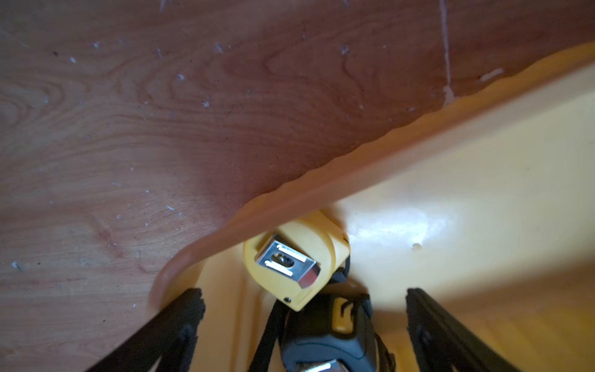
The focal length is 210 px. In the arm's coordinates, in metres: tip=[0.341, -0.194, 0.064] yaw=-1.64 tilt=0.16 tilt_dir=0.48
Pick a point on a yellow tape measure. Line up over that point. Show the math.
Yellow tape measure: at (296, 261)
Going straight down, the gripper lands at: (302, 265)
Gap right in the picture ≈ -0.003 m
Gap up in the picture ≈ 0.002 m
Picture right, in the arm's axes = (cos(yaw), sin(yaw)) = (cos(-1.64), sin(-1.64)) = (-0.069, -0.998)
Picture up, in the arm's axes = (-sin(yaw), cos(yaw)) = (0.998, -0.069)
Move = gap right × picture right + gap up × picture up = -0.003 × (-0.069, -0.998) + 0.002 × (0.998, -0.069) = (0.002, 0.003) m
Target = tip + move = (0.341, -0.194) + (0.002, 0.003) = (0.343, -0.191) m
Distance to move = √(0.002² + 0.003²) = 0.004 m
Already lined up (within 0.02 m)? 0.004 < 0.02, so yes
